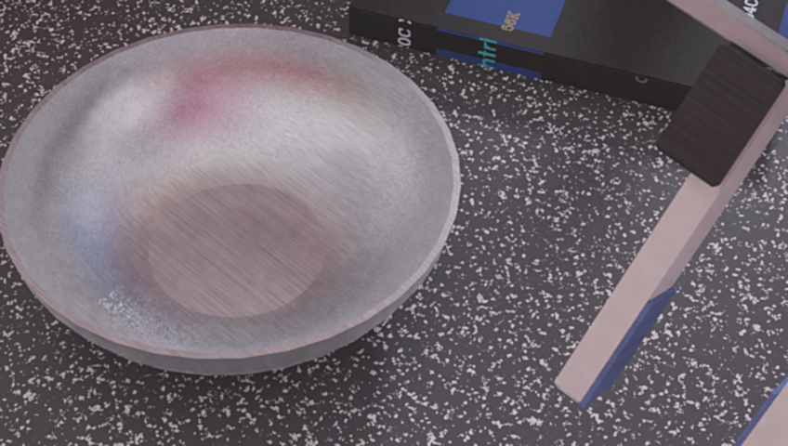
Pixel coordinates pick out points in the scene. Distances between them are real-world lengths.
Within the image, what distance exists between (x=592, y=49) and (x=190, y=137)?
7.98 inches

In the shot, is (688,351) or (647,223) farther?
(647,223)

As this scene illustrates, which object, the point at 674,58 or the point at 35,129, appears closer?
the point at 35,129

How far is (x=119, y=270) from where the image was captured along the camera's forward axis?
67.2 cm

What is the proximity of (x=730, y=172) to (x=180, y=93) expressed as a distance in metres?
0.385

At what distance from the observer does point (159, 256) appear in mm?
680

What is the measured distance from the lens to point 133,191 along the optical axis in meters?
0.701

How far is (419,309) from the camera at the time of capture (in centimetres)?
66.7

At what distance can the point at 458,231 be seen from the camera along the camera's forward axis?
698 millimetres

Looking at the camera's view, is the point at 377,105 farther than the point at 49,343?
Yes

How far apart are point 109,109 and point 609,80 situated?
0.243 metres

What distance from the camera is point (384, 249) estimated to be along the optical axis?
0.674 meters

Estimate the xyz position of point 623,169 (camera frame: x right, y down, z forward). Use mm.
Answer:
(109, -25, 726)

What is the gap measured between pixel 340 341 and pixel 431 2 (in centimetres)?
24.3

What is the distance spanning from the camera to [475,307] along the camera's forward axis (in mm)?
668

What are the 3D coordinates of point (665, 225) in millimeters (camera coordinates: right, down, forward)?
(71, 1, 396)

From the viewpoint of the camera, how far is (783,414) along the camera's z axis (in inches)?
15.30
